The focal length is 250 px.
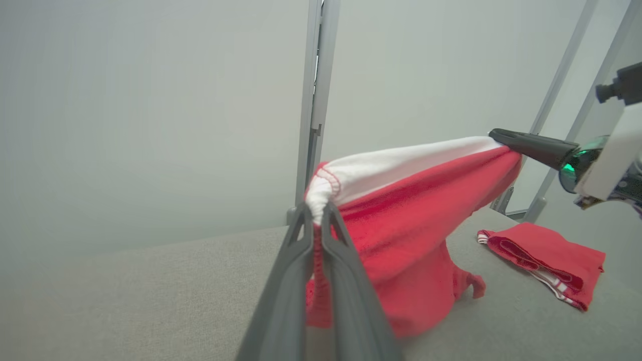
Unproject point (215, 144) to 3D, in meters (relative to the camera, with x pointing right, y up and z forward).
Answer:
(-0.265, 0.120, 0.618)

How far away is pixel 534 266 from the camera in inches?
15.84

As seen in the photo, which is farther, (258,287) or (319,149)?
(319,149)

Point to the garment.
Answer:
(416,200)

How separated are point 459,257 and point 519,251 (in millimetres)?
108

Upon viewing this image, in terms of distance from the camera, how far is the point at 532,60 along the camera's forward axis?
849 mm

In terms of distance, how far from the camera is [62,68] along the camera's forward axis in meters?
0.44

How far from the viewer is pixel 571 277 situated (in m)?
0.37

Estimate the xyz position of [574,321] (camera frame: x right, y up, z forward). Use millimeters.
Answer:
(363, -185, 332)

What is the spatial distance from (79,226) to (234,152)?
416 mm

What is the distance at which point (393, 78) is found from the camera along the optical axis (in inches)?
27.83

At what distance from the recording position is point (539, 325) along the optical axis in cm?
31.8

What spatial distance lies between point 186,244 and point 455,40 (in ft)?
2.89

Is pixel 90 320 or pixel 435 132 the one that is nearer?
pixel 90 320

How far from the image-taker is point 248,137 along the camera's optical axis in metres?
0.64

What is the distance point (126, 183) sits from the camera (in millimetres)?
578

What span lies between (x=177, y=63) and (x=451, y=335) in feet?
2.23

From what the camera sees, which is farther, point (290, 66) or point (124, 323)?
point (290, 66)
